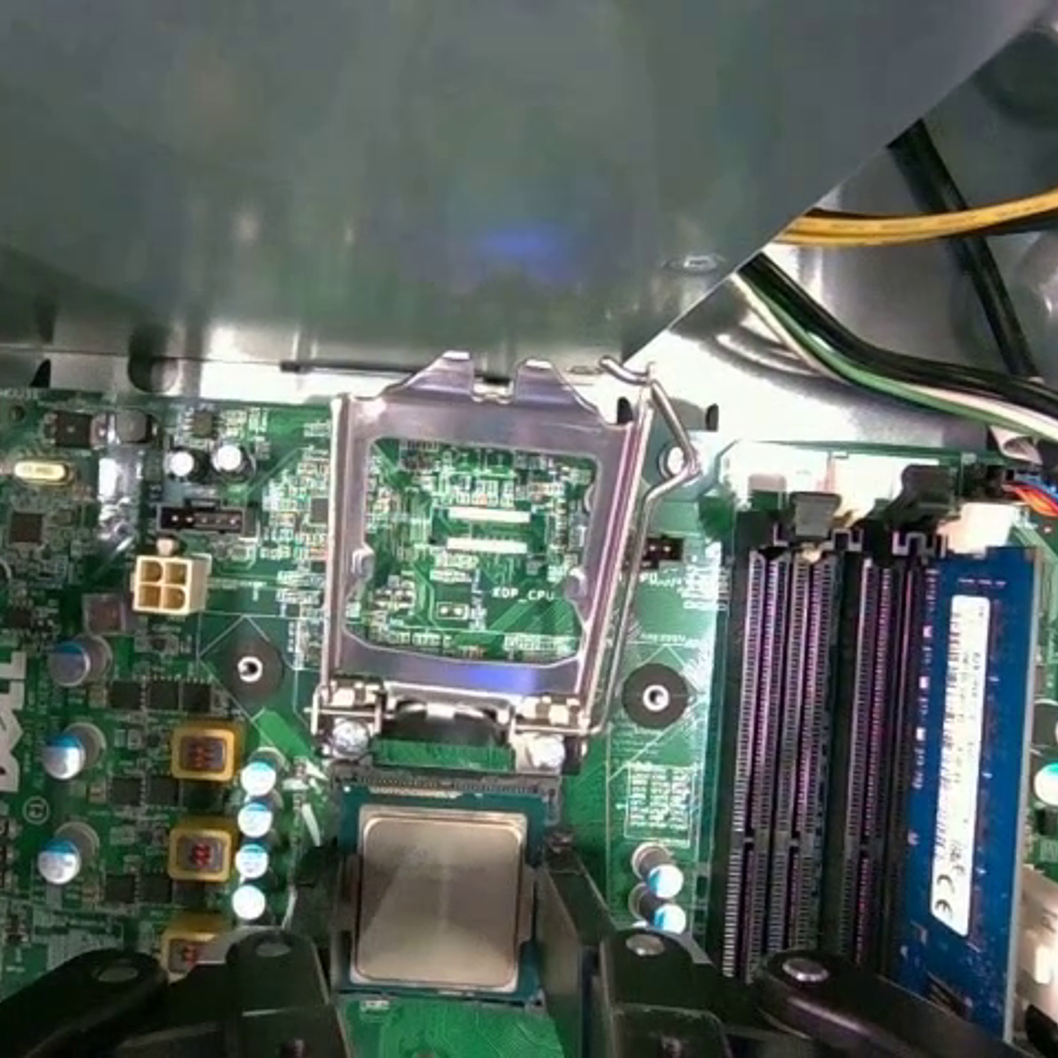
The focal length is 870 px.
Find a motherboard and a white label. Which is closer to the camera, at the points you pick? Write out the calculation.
Motherboard: at (69, 732), depth ≈ 16.1 cm
White label: at (968, 622), depth ≈ 13.9 cm
Comparison: 13.9 < 16.1
Closer: white label
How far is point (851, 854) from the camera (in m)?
0.15
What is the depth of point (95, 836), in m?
0.16
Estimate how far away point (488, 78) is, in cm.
6.0
